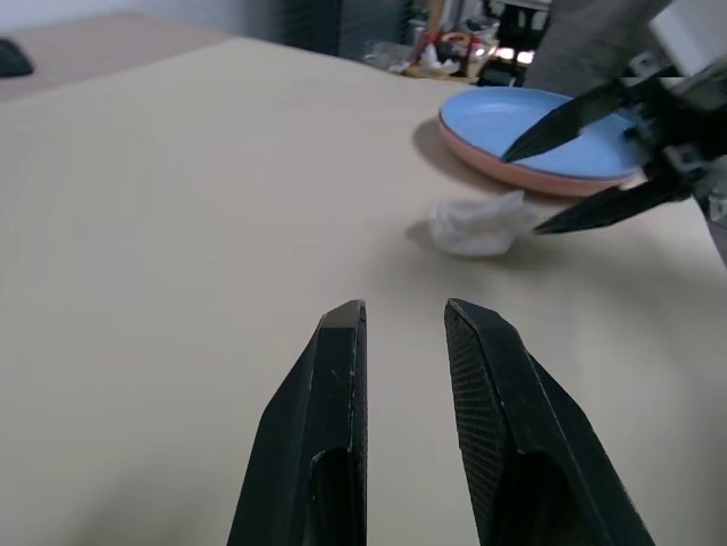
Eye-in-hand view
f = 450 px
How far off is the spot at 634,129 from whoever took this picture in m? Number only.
0.254

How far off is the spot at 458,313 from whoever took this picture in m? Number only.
0.088

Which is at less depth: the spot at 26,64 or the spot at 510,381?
spot at 510,381

